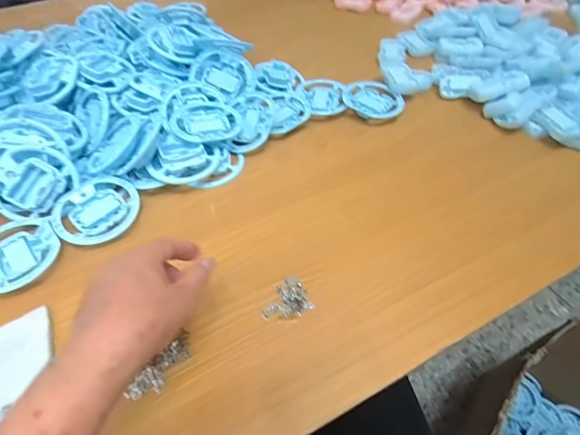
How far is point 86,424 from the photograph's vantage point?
0.20m

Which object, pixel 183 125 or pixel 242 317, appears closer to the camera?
pixel 242 317

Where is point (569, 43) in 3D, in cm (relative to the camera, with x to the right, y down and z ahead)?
(52.1, -32.3, 65.2)

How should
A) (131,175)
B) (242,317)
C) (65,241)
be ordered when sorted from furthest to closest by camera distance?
(131,175) > (65,241) > (242,317)

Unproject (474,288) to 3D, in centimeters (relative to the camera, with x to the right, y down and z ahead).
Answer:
(22.5, 8.6, 42.8)

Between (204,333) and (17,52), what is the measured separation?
22.68 inches

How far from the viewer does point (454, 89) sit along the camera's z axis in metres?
0.64

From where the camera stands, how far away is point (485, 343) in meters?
1.12

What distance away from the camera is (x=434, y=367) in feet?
3.55

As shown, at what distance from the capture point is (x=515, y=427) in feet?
2.94

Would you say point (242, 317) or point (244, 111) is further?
point (244, 111)

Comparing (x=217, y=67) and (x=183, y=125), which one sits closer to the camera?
(x=183, y=125)

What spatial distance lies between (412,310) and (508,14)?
743mm

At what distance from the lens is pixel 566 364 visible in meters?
0.93

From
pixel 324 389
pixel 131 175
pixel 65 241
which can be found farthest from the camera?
pixel 131 175

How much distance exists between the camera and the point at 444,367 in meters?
1.08

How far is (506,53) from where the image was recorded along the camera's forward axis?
0.68 meters

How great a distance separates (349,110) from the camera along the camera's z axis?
0.62 m

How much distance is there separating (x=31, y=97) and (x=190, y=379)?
1.665 feet

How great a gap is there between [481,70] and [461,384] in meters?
0.88

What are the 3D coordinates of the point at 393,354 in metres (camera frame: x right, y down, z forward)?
(0.109, 0.143, 0.370)

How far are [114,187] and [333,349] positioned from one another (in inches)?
14.64

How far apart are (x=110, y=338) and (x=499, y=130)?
2.099ft
